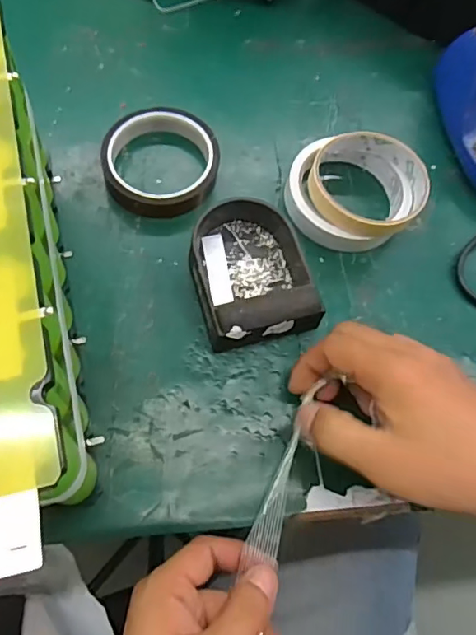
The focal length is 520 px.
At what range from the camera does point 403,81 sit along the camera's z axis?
47.2cm

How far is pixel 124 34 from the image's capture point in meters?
0.460

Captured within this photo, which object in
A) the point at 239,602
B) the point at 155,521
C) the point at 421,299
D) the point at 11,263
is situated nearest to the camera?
the point at 11,263

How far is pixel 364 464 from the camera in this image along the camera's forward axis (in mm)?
295

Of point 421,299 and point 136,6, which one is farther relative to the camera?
point 136,6

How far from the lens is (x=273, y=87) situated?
1.508ft

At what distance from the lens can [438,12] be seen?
0.470m

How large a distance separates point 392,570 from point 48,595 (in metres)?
0.308

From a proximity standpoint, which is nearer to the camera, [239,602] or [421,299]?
[239,602]

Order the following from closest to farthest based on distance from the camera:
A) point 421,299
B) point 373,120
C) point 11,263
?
point 11,263 < point 421,299 < point 373,120

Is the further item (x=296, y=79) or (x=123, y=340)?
(x=296, y=79)

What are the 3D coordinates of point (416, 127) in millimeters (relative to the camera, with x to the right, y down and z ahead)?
(150, -165, 457)

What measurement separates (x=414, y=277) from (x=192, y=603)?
0.873 ft

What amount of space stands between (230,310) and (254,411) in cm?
6.9

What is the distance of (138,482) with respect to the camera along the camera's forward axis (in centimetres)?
33.2

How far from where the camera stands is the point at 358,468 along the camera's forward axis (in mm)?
296

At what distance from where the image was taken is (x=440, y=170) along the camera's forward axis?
1.462ft

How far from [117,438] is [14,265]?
6.12 inches

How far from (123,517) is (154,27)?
42.3cm

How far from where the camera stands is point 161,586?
296 mm

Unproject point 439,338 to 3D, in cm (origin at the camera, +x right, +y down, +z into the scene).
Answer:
(13.8, 1.3, 38.9)

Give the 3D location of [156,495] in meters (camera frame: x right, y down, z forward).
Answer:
(-0.052, 0.109, 0.331)

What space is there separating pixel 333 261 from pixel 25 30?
1.128 ft
